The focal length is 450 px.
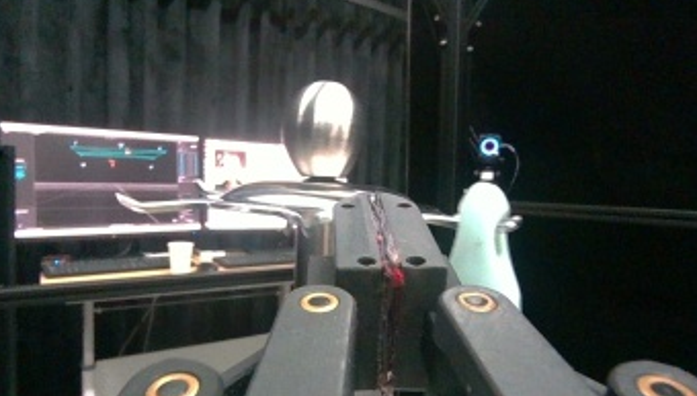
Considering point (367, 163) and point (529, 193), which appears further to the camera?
point (367, 163)

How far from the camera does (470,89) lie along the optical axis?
158.9 centimetres

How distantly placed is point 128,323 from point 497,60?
1729 millimetres

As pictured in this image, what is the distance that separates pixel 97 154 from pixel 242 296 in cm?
91.3

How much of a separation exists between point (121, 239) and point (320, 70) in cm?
133.2

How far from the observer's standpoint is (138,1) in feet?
6.13

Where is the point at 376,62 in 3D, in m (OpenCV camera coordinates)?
(0.153, -0.760, 2.550)

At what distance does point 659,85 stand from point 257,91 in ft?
5.25

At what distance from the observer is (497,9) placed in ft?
4.98

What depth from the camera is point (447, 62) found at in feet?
5.20

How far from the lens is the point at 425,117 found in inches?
63.14

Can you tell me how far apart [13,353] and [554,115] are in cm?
179.3

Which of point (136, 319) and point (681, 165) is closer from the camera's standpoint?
point (681, 165)

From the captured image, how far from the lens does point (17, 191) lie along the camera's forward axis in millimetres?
1292

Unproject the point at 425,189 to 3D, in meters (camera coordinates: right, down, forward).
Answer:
(0.275, -0.028, 1.620)

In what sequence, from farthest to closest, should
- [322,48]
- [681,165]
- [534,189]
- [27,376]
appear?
1. [322,48]
2. [27,376]
3. [534,189]
4. [681,165]

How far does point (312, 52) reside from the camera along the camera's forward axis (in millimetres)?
2323

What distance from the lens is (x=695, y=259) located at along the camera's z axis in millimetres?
1066

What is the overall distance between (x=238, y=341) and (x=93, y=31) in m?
1.39

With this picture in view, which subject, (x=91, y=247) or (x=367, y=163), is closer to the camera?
(x=91, y=247)

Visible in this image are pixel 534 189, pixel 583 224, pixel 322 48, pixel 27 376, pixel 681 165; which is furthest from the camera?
pixel 322 48

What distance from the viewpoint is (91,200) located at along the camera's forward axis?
141.0 centimetres

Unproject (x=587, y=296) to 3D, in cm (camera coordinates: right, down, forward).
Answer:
(66.8, 27.7, 125.8)
